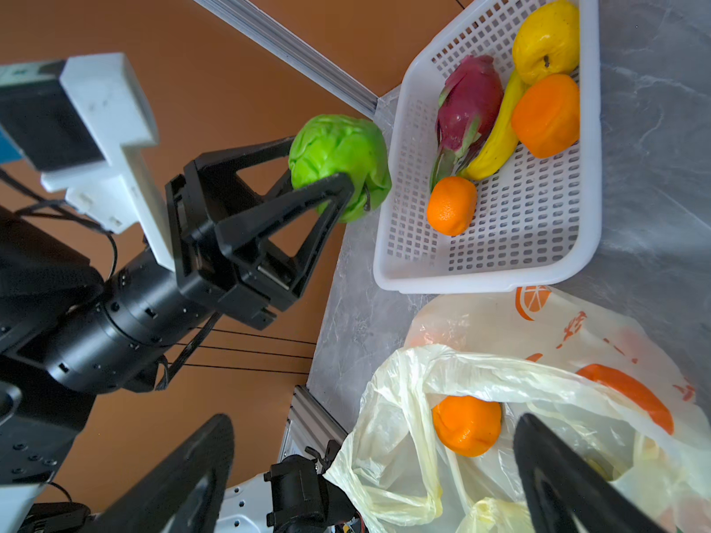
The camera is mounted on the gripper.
Suppose another picture is butted against this photo's left edge. Is the banana nearer that shared border than the opposite edge?
[A] yes
[B] no
Answer: B
If the green fruit at (339,143) were put where the banana is and the banana where the green fruit at (339,143) is, would the banana be moving away from the camera?
[A] yes
[B] no
Answer: B
Keeping the green fruit at (339,143) visible while masking the banana, from which side of the image should a card slide in: left or right?
[A] right
[B] left
Answer: A
In the camera image, which way does the gripper travel when it goes straight from the green fruit at (339,143) over to the orange at (451,206): left or right?
[A] left
[B] right
Answer: B
Judging sizes from this photo as if everything were the same distance away, would you underestimate or overestimate the size of the green fruit at (339,143) relative to the yellow fruit at (546,47)?
[A] overestimate
[B] underestimate
Answer: A
